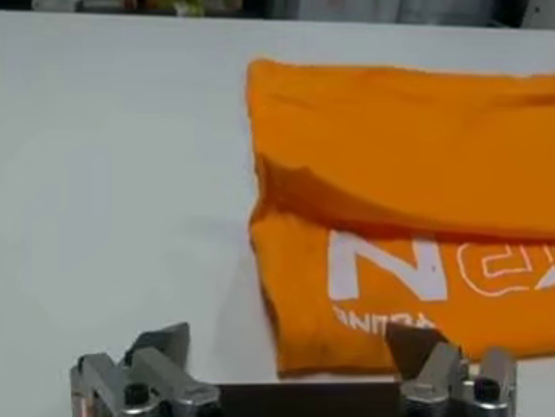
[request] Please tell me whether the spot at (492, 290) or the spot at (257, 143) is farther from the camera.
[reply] The spot at (257, 143).
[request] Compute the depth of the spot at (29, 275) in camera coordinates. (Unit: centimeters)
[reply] Around 24.8 cm.
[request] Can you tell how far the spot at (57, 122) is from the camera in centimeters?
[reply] Around 36.9 cm.
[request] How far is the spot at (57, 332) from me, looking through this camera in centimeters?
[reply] Around 22.2 cm.
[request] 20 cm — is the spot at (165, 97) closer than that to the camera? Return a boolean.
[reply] False
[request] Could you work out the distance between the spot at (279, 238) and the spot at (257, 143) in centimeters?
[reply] Around 10.2 cm.
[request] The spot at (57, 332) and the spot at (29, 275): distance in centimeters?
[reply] Around 4.0 cm.
